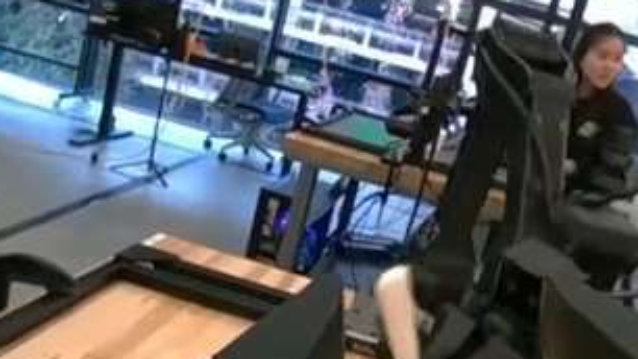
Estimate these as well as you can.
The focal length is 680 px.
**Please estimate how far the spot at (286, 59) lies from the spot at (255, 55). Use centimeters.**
about 46.3 centimeters

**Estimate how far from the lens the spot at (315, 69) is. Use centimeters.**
about 465.3 centimeters

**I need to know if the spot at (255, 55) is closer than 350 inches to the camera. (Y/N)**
Y

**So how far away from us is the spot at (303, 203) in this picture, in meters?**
about 2.189 meters

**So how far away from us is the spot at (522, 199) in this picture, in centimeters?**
about 57.2 centimeters

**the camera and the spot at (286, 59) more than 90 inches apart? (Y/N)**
Y

